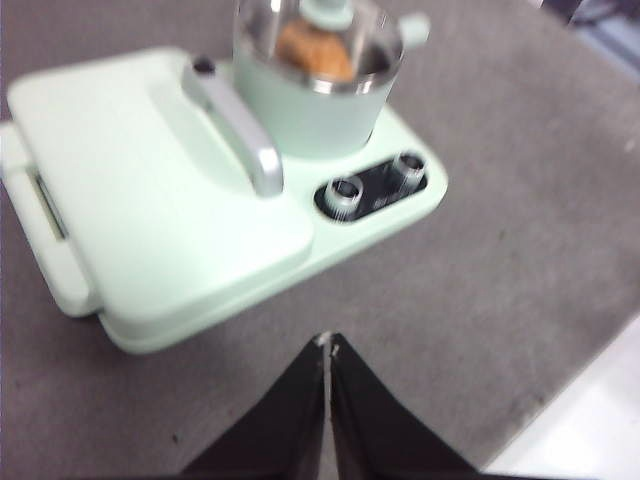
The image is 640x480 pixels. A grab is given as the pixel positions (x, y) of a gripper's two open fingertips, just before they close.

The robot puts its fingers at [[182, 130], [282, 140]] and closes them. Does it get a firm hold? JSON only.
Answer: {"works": true}

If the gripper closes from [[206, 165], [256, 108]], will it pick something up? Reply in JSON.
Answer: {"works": false, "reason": "blocked"}

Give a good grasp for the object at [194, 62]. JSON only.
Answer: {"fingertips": [[182, 124], [280, 143]]}

